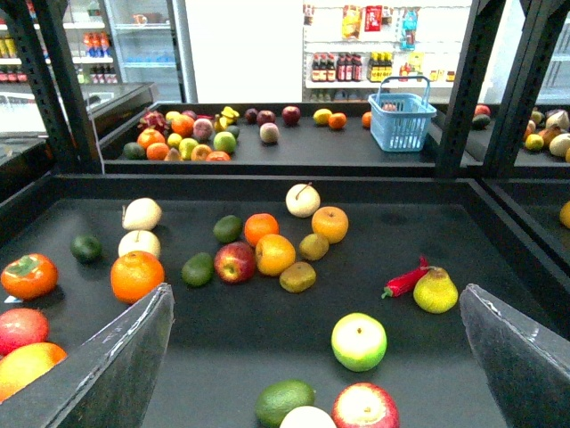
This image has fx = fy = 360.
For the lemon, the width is seven centimetres.
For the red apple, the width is eight centimetres.
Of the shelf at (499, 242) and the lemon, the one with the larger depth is the shelf.
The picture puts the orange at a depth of seventy-eight centimetres.
